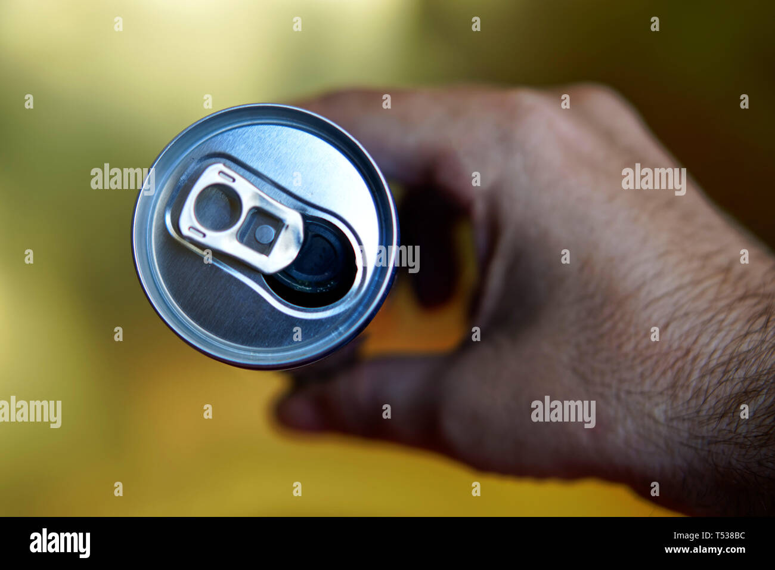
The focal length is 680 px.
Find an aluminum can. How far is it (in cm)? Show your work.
Position in the image: (264, 237)
Opposite edges: (152, 164), (376, 311)
Apparent span = √((376 - 152)² + (311 - 164)²) = 268 px
Actual span ≈ 5.5 cm
Depth = focal length · actual span / apparent span = 680 · 5.5 / 268 = 14.0 cm
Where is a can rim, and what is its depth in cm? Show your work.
Position in the image: (380, 289)
Opposite edges: (248, 103), (313, 361)
Apparent span = √((313 - 248)² + (361 - 103)²) = 266 px
Actual span ≈ 5.3 cm
Depth = focal length · actual span / apparent span = 680 · 5.3 / 266 = 13.5 cm
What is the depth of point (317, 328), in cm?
13.9
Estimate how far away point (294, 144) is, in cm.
14.3
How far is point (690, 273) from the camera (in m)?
0.19
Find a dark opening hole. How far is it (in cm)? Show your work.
Position in the image: (317, 268)
Opposite edges: (293, 304), (341, 231)
Apparent span = √((341 - 293)² + (304 - 231)²) = 87 px
Actual span ≈ 1.8 cm
Depth = focal length · actual span / apparent span = 680 · 1.8 / 87 = 14.1 cm
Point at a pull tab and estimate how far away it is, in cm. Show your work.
Position in the image: (240, 220)
Opposite edges: (189, 194), (297, 253)
Apparent span = √((297 - 189)² + (253 - 194)²) = 123 px
Actual span ≈ 2.5 cm
Depth = focal length · actual span / apparent span = 680 · 2.5 / 123 = 13.8 cm
